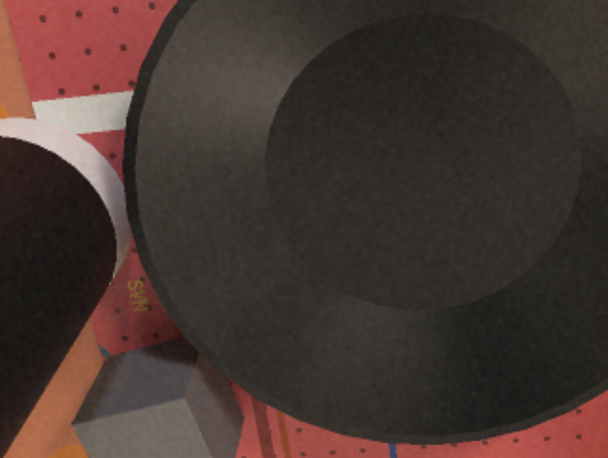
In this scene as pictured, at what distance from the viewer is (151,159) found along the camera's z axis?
19.0cm

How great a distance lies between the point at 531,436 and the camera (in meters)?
0.238

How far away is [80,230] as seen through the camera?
0.184 meters

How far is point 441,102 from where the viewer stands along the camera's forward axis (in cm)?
19.4

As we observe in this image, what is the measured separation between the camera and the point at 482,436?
21.4 centimetres

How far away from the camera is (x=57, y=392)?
0.246 m

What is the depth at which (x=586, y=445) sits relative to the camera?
23.8 cm

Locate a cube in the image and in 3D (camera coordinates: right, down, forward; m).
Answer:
(160,426), at (-0.037, 0.050, 0.207)

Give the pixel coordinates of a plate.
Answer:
(433, 155)
